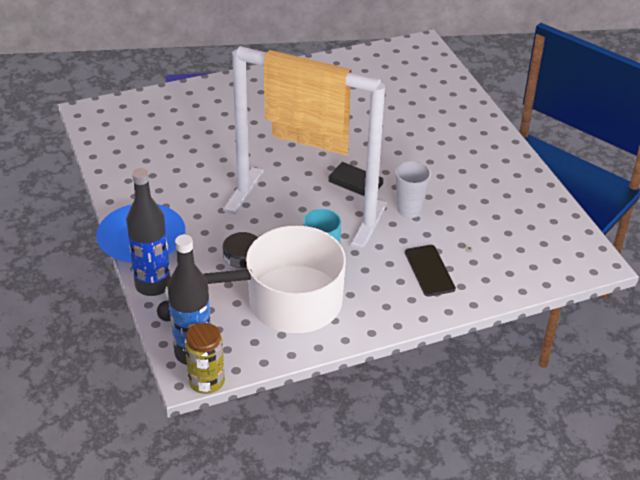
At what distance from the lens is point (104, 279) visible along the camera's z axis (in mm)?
3667

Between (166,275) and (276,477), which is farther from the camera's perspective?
(276,477)

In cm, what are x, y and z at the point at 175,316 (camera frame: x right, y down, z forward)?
(-27.3, 14.5, 214.6)

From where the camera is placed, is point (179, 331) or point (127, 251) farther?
point (127, 251)

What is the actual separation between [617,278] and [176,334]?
0.951 metres

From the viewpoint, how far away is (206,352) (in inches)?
82.59

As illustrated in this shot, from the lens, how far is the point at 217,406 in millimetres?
3296

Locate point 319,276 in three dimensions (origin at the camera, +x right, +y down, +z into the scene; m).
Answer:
(-0.001, 0.078, 2.413)

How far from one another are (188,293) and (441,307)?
0.560 meters

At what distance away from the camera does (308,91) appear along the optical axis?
7.652 ft

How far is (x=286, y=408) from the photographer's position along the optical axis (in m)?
3.295

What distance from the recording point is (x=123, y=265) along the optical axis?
95.75 inches

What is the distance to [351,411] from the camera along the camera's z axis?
329.1cm

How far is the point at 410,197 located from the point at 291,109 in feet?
1.122

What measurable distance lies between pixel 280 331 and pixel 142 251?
32.1 cm

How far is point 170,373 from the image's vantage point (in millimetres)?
2214

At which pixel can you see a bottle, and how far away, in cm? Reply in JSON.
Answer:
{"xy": [186, 296], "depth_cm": 210.1}

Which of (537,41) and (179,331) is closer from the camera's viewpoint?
(179,331)
